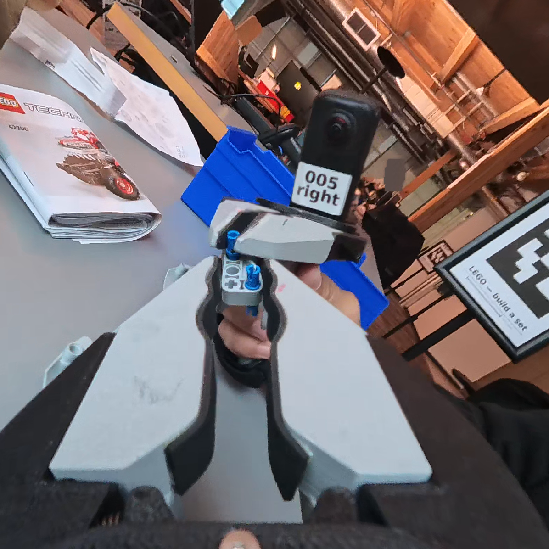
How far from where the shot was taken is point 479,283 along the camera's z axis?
80.9cm

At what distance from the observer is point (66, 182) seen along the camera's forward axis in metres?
0.247

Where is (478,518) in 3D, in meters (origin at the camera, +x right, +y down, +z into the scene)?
(0.031, 0.038, 0.058)

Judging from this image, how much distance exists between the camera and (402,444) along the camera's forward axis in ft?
0.226

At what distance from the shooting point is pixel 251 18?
3.181m

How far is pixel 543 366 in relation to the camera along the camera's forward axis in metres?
5.142

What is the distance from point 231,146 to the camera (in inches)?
16.68

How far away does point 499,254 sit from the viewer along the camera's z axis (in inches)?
31.78

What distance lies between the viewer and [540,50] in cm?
358.3

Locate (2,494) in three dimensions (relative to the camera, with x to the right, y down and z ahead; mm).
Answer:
(-45, 36, 54)

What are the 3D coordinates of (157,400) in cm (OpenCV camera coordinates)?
(-2.5, 2.6, 7.3)

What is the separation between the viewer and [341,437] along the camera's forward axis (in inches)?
2.71
